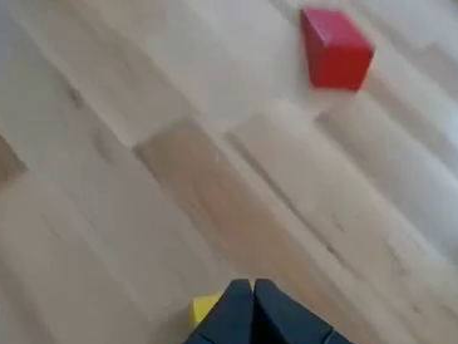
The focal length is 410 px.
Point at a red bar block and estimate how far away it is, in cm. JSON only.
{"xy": [340, 50], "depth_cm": 22.1}
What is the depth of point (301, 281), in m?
0.193
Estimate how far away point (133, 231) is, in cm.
19.0
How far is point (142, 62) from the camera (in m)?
0.225
